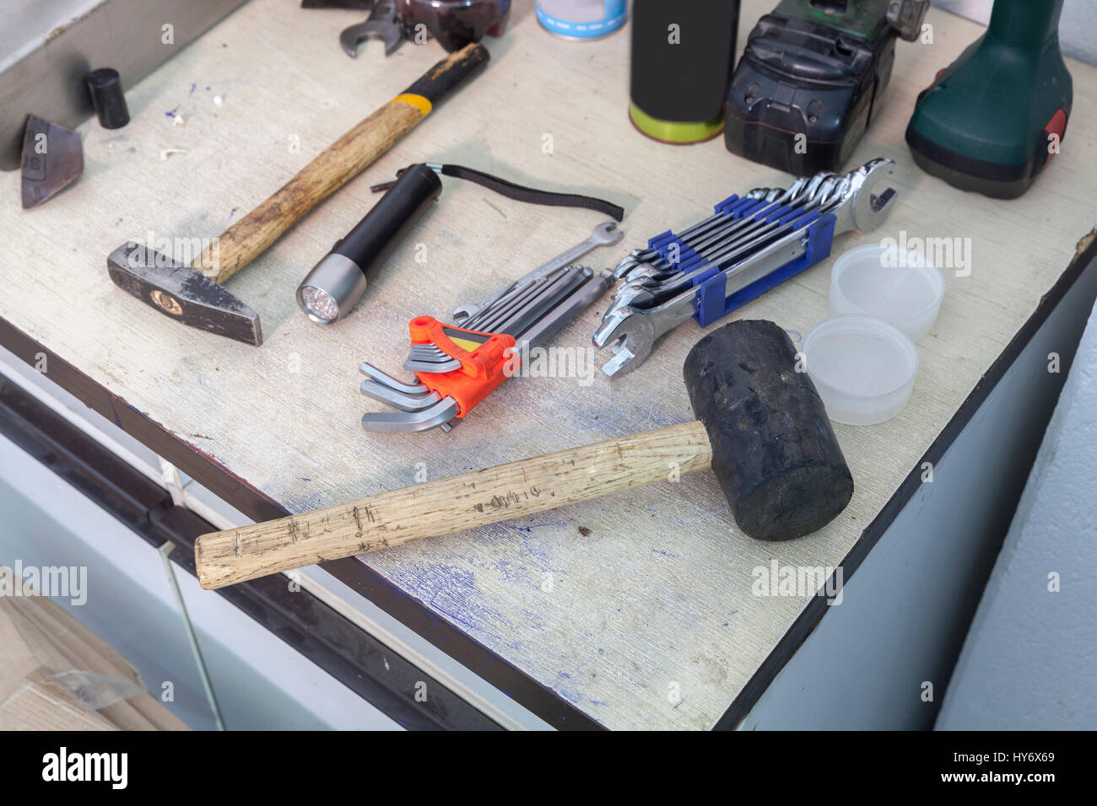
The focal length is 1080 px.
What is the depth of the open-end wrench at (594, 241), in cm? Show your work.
Edge pixels: (451, 315), (619, 228)
Physical size across the line of sight: about 16.3 cm
Apparent size = sqrt((619 - 451)^2 + (315 - 228)^2) = 189 px
Depth = focal length * physical size / apparent size = 1080 * 16.3 / 189 = 93.1 cm
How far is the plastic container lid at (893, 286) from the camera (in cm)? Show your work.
Edge pixels: (831, 270), (941, 305)
Physical size across the line of sight: about 9.7 cm
Apparent size = sqrt((941 - 831)^2 + (305 - 270)^2) = 115 px
Depth = focal length * physical size / apparent size = 1080 * 9.7 / 115 = 91.1 cm
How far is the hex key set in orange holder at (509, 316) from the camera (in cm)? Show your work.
Edge pixels: (368, 430), (604, 223)
Physical size across the line of sight: about 23.9 cm
Apparent size = sqrt((604 - 368)^2 + (430 - 223)^2) = 314 px
Depth = focal length * physical size / apparent size = 1080 * 23.9 / 314 = 82.2 cm
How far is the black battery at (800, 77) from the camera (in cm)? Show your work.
Edge pixels: (810, 0), (810, 176)
Physical size across the line of sight: about 15.7 cm
Apparent size = 176 - 0 = 176 px
Depth = focal length * physical size / apparent size = 1080 * 15.7 / 176 = 96.3 cm
